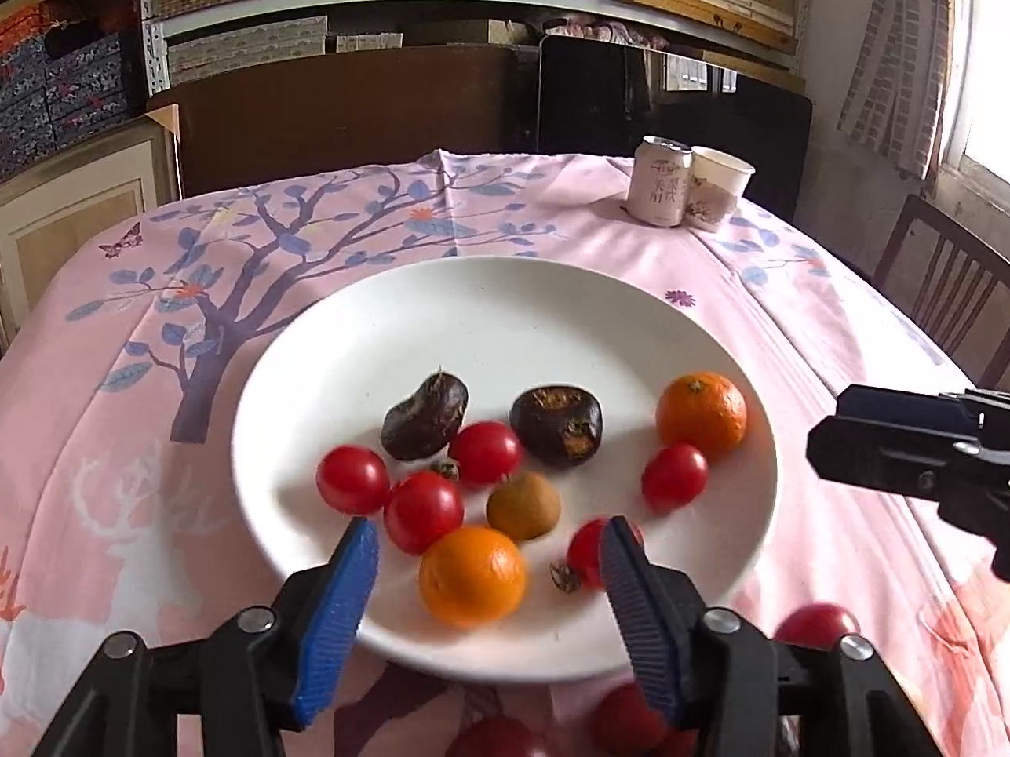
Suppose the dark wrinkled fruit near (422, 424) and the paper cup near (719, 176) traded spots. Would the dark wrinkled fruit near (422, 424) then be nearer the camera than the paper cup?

No

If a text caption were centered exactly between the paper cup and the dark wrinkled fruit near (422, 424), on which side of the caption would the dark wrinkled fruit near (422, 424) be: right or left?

Left

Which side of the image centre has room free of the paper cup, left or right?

Left

